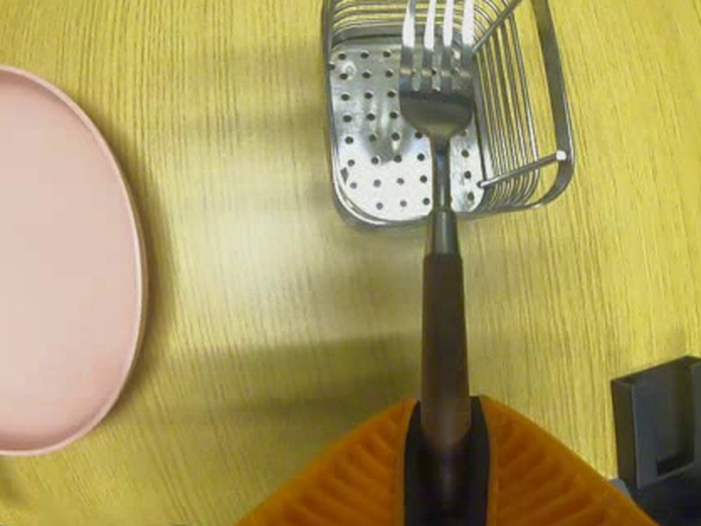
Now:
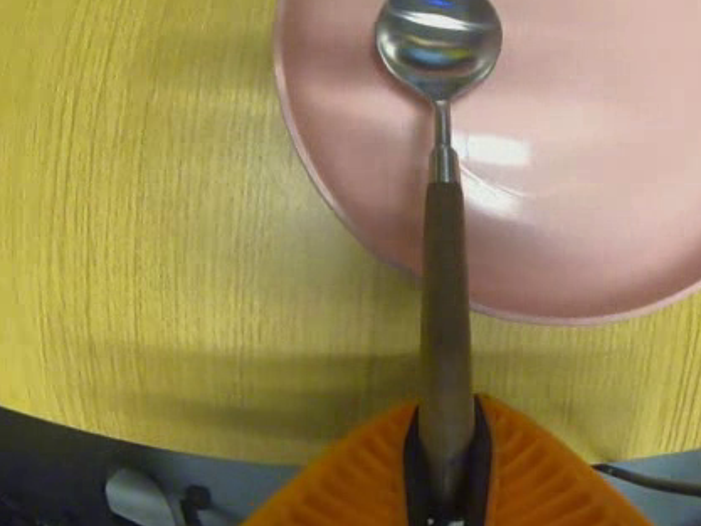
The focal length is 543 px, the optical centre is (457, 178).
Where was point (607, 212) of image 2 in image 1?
[21, 364]
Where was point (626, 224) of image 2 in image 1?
[35, 373]
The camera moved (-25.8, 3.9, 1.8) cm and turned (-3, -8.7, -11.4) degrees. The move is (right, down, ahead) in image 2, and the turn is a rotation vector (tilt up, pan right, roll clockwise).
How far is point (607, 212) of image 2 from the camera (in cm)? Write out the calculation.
In image 1: (21, 364)
Lens distortion: too large to triangulate
Estimated depth ≈ 20.3 cm
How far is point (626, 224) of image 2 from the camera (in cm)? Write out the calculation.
In image 1: (35, 373)
Lens distortion: too large to triangulate
Estimated depth ≈ 20.3 cm
